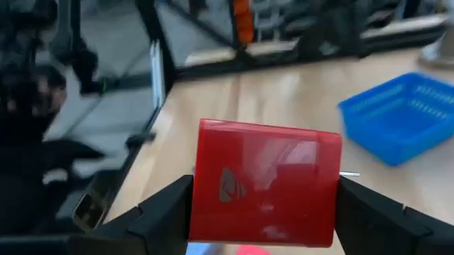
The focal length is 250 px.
Input: Tell me the distance between the camera and the red block near (263, 183). Give it in inches. Digits only.
Output: 3.5
Input: Wrist camera view: which way, up or down, to aim the gripper at the red block near (263, 183)?
Output: up
